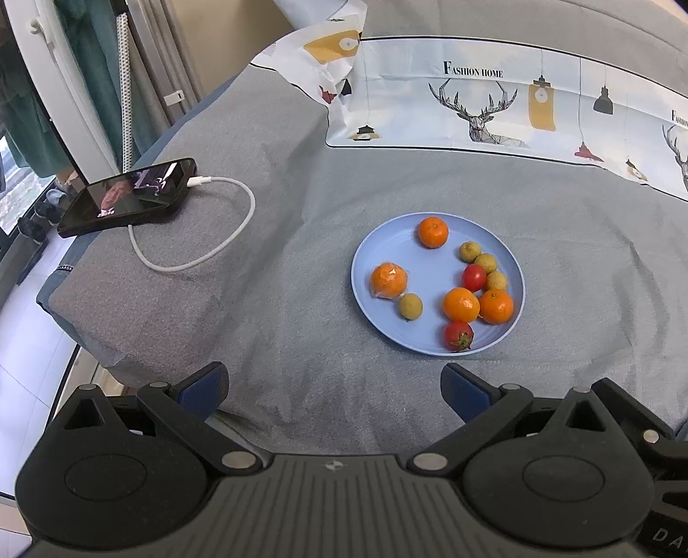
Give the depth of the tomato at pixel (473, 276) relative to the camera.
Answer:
around 13.4 inches
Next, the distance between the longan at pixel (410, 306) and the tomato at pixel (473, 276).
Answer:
around 3.2 inches
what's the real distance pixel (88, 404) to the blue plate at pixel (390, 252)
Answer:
around 14.0 inches
